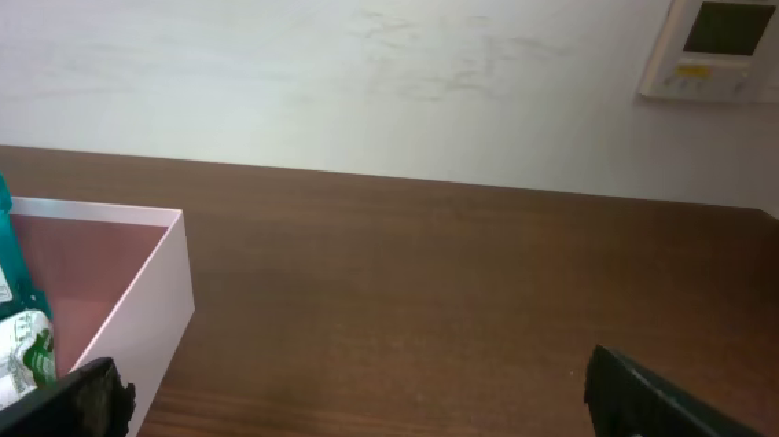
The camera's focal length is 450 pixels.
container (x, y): (147, 304)
